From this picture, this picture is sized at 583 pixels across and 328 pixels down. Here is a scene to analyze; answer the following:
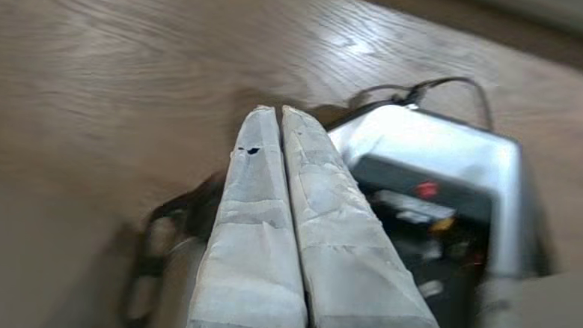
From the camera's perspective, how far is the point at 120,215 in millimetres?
1074

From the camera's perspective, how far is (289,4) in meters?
1.04

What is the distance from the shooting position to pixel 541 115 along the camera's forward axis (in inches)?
44.94

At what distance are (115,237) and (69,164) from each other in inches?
7.72

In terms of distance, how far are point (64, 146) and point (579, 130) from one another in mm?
1155

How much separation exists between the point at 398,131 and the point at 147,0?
599mm

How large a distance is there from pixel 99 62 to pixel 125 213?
1.123 ft

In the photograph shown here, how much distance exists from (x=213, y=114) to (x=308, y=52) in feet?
0.81

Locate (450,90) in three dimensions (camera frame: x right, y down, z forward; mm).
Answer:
(347, -163, 1112)

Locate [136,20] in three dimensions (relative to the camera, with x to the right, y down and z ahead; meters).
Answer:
(-0.339, -0.313, 1.021)

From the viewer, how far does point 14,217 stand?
1.03 meters

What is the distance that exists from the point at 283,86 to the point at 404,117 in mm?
319

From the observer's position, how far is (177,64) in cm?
104.4

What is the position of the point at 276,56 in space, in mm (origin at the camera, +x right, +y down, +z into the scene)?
(-35, -235, 1061)

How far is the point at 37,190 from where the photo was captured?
104.6 centimetres

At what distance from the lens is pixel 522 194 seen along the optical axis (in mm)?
905

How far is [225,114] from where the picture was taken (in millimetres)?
1071

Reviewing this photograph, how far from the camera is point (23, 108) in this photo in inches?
40.51
